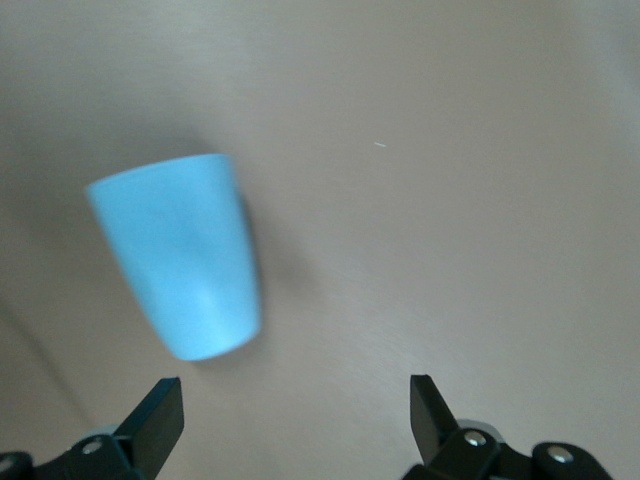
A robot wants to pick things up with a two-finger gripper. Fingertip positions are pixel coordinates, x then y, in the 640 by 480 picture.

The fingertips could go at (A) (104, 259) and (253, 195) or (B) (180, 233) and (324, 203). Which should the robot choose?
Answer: A

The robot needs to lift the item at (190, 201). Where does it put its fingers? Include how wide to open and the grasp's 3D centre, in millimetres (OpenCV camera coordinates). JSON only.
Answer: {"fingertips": [[114, 284], [263, 241]], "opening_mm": 87, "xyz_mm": [-76, 12, 223]}

